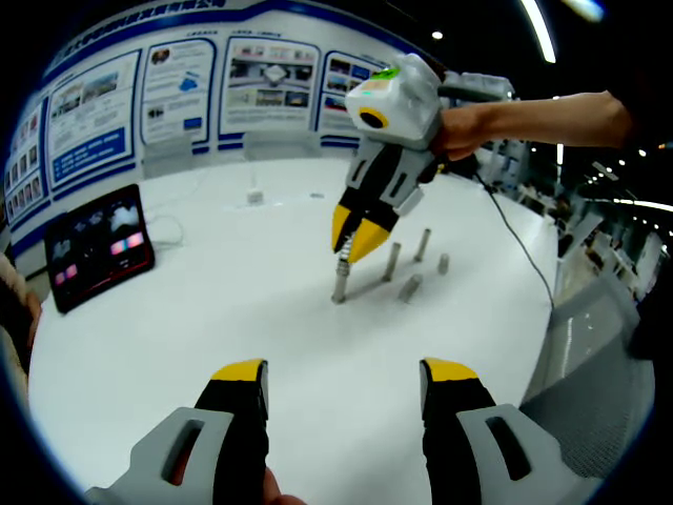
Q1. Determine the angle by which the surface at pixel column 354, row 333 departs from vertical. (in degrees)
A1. 90

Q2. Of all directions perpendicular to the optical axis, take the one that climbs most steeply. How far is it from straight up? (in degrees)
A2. 32

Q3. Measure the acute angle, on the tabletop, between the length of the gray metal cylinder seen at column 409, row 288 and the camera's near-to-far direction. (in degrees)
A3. 35

